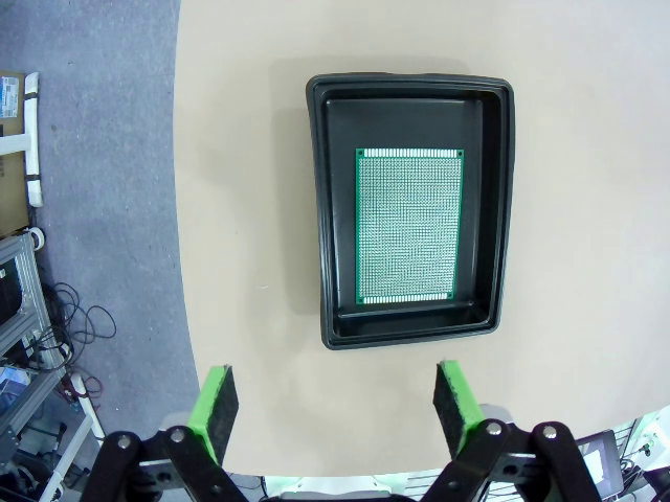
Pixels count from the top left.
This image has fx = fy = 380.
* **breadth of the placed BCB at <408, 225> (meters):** 0.08
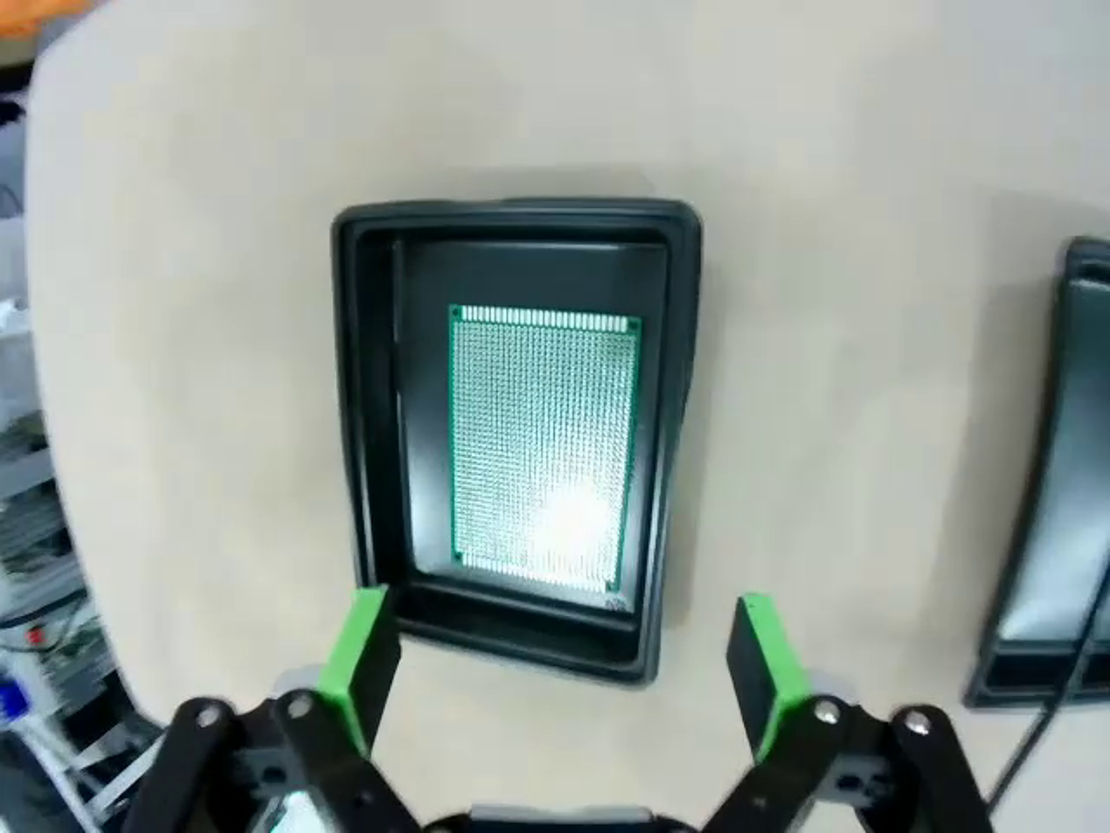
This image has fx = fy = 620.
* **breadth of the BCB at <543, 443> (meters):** 0.08
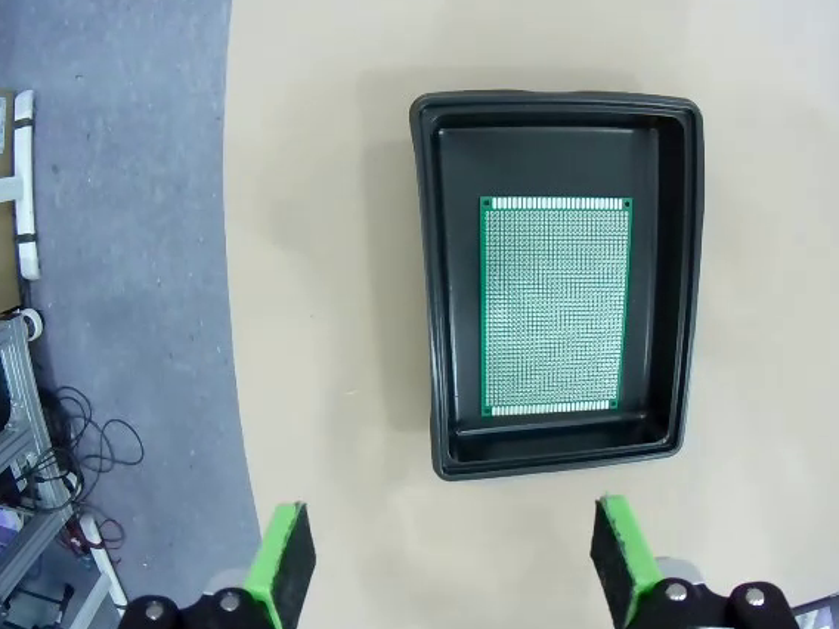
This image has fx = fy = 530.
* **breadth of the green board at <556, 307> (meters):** 0.08
